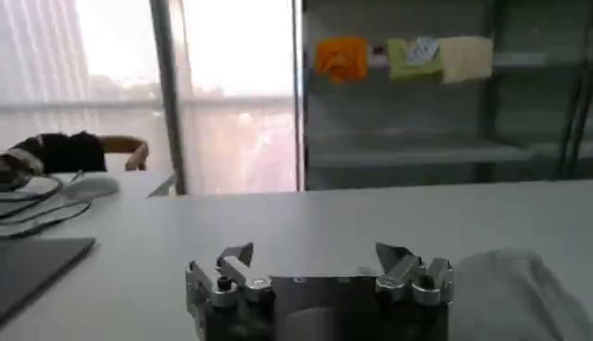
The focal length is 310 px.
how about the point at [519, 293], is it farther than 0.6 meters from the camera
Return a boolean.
false
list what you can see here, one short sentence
I can see a gripper, a white table, fabric items, cables, a dark flat object, a shelving unit, a chair and large windows.
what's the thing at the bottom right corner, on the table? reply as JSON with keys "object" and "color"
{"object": "crumpled cloth", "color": "grey"}
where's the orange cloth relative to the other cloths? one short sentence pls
The orange cloth hangs on the shelf edge, to the left of the other cloths.
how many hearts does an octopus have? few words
Three hearts
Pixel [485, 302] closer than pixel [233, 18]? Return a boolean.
true
